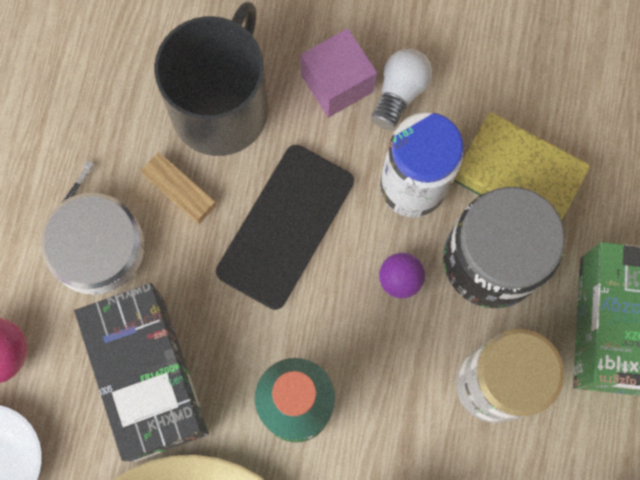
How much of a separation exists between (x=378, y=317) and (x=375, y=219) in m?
0.089

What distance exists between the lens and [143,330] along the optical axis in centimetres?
83.0

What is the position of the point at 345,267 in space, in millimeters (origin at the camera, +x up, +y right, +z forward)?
(-24, 23, 916)

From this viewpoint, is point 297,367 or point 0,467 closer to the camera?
point 297,367

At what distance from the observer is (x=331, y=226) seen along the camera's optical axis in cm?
92.4

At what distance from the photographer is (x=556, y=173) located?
2.980 ft

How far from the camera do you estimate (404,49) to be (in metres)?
0.926

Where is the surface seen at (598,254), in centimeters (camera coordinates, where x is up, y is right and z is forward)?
(-1.2, 23.1, 85.7)

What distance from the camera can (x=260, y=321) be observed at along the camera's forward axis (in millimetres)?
905

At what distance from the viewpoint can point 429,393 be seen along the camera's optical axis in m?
0.893

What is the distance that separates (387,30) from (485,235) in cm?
25.0

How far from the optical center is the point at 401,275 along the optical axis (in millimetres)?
875

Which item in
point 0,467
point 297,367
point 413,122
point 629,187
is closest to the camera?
point 297,367

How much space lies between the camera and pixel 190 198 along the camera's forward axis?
35.87 inches

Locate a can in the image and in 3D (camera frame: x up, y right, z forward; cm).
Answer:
[510,377], at (-10.3, 14.3, 77.6)

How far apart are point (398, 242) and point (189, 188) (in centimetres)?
19.2

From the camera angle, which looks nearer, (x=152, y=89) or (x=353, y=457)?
(x=353, y=457)

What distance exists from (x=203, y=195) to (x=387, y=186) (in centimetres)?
16.4

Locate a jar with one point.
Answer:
(421,164)
